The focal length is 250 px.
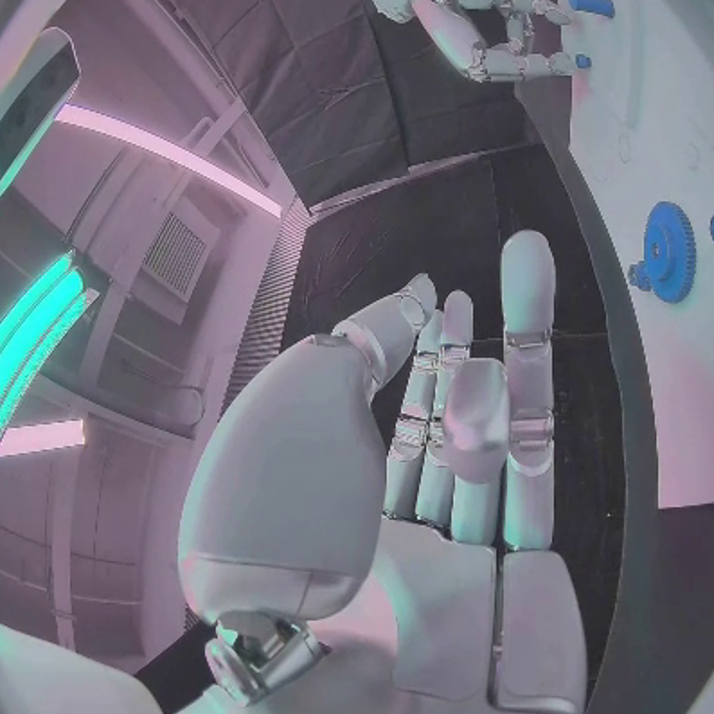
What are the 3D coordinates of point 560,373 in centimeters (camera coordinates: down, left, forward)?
(2.7, -56.3, 53.4)

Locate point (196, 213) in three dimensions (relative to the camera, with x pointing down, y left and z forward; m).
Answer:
(-0.991, 1.354, 1.701)

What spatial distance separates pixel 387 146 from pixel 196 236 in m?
1.617

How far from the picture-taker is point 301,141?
1093 mm

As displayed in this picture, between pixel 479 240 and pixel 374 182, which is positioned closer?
pixel 479 240

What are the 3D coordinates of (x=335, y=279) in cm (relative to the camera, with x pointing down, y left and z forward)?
(-28.9, 10.1, 111.9)

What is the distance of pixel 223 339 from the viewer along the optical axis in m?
1.516

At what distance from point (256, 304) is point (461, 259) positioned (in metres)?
1.195

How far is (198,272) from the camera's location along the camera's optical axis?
1.743 metres

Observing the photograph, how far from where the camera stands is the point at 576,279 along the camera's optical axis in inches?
21.99

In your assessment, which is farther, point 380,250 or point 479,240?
point 380,250

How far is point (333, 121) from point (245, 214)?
157.0cm

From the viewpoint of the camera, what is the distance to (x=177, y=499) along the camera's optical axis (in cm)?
120.2

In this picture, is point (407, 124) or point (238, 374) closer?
point (407, 124)

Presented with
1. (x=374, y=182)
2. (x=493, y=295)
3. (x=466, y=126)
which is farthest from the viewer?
(x=374, y=182)

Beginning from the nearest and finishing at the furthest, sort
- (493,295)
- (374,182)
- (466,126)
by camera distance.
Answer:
(493,295) → (466,126) → (374,182)

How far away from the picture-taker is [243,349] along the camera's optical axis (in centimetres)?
134.6

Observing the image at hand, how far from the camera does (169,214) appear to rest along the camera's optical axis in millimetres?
1457

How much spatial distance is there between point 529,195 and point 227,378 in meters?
1.668

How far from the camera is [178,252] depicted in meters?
1.584

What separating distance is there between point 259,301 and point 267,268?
0.744 ft

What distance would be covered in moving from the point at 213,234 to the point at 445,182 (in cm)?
188.9

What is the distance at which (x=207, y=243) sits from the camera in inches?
71.12
